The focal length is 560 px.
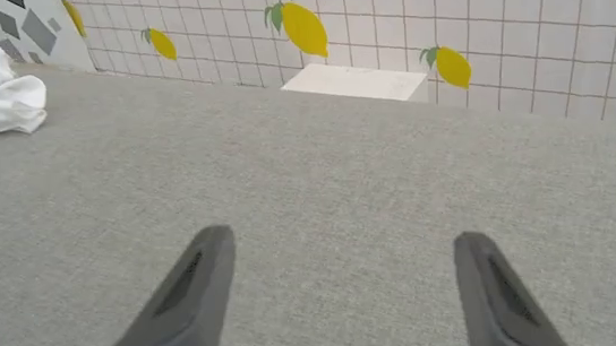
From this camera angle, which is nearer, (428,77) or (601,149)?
(601,149)

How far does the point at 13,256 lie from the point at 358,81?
0.693 metres

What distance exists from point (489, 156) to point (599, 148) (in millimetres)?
54

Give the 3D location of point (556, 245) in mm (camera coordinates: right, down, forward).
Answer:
(98, 29, 217)

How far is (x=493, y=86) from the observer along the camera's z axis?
84.0 cm

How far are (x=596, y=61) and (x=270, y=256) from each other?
67.7 centimetres

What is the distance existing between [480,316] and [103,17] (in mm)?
1233

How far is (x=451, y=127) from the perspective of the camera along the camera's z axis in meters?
0.311

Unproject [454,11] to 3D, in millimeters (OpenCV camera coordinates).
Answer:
(211, -232, 808)

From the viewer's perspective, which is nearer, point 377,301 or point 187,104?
point 377,301

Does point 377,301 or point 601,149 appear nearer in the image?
point 377,301

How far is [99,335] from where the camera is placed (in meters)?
0.214

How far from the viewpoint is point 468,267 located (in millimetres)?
97

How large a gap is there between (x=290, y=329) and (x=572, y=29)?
69.2cm

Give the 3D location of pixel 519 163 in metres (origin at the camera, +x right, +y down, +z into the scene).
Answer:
(0.103, -0.004, 0.270)

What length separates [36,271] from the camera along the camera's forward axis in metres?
0.252

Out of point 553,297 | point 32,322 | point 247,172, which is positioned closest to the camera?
point 553,297

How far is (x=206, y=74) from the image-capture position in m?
1.133

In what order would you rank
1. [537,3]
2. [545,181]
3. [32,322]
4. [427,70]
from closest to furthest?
1. [32,322]
2. [545,181]
3. [537,3]
4. [427,70]

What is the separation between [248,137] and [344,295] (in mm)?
146

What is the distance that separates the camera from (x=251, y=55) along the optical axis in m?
1.045

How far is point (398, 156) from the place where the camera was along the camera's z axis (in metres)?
0.290

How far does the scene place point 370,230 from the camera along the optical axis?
0.792 ft
